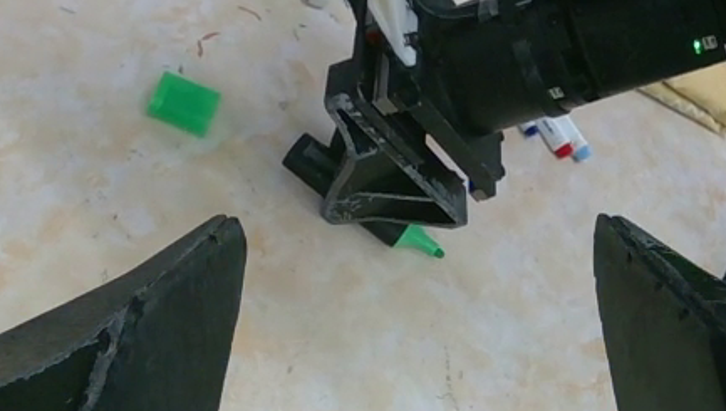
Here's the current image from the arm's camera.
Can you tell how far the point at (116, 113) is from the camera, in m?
0.356 m.
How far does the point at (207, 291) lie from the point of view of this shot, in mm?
It's about 126 mm away.
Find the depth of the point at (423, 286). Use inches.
The depth is 15.4 in.
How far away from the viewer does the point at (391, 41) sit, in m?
Close to 0.268 m.
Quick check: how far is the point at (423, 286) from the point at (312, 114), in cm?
approx 11.3 cm
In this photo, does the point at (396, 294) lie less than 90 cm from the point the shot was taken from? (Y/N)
Y
